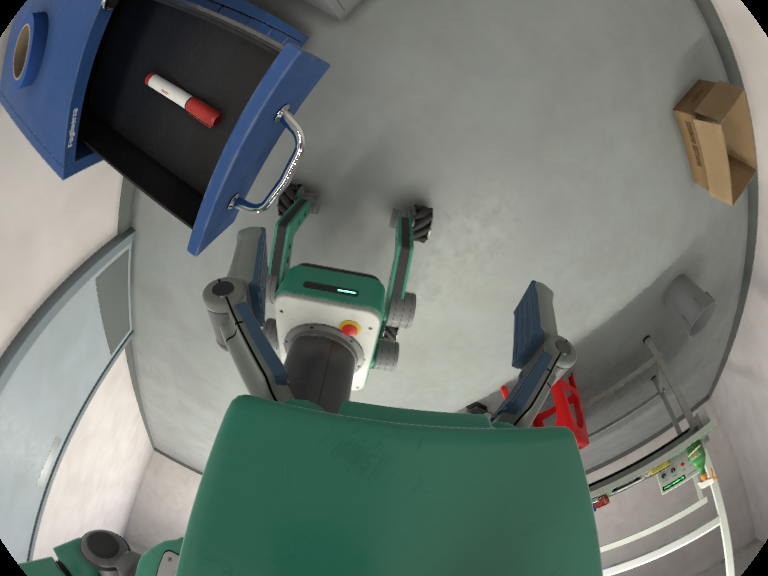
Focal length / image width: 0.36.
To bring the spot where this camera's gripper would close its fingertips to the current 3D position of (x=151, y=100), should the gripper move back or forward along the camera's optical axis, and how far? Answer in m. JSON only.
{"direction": "forward", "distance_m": 0.077}

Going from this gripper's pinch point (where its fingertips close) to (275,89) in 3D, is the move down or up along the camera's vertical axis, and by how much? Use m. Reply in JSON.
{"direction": "up", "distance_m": 0.141}

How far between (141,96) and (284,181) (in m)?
0.27

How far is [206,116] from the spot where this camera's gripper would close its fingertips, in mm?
282

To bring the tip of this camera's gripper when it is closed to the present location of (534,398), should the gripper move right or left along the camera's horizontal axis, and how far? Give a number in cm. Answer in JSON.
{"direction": "right", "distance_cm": 3.6}

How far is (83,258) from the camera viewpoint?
0.62 meters

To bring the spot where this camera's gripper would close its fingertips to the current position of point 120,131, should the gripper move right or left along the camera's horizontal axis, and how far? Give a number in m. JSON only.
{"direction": "left", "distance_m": 0.387}

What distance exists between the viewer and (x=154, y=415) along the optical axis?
8.325 feet

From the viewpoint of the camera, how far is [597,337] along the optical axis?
113.8 cm

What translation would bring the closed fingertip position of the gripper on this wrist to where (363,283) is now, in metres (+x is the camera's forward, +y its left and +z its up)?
(0.489, 0.054, 0.003)

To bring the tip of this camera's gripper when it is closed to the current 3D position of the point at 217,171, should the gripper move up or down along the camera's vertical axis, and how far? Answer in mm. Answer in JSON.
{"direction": "up", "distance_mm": 94}

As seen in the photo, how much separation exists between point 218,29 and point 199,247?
0.822 feet

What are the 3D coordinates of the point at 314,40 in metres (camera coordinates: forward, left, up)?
(0.518, 0.188, 0.668)

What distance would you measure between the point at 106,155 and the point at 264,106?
0.27 meters

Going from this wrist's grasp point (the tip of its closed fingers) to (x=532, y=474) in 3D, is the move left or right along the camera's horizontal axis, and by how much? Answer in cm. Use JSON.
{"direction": "right", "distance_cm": 1.9}

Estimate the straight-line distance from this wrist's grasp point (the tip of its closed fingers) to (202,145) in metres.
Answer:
0.30

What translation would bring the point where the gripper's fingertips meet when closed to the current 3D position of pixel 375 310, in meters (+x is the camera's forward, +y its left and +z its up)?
(0.438, 0.025, -0.053)

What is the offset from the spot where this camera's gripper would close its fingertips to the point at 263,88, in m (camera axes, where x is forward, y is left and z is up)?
(0.029, 0.098, 0.142)

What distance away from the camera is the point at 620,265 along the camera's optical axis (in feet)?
2.87

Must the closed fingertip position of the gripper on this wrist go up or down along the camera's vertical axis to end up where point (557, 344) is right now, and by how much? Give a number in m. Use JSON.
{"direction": "down", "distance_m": 0.028}
